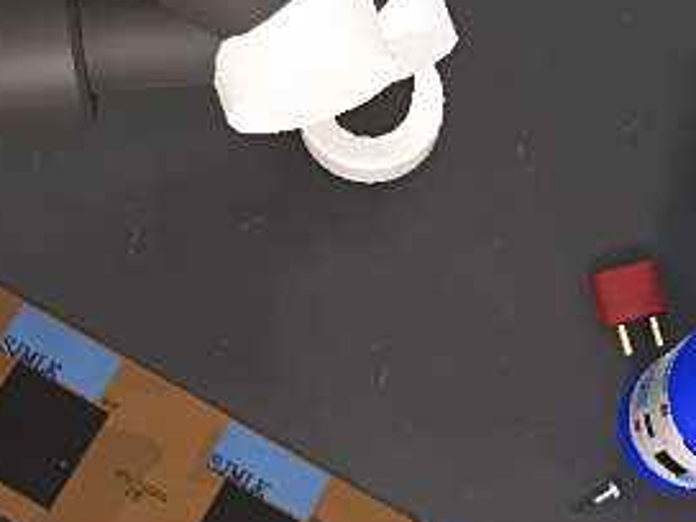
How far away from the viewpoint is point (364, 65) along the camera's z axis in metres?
0.53

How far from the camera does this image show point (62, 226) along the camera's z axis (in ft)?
2.85

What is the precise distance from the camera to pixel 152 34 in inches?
20.51

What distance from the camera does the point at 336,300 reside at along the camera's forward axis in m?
0.85
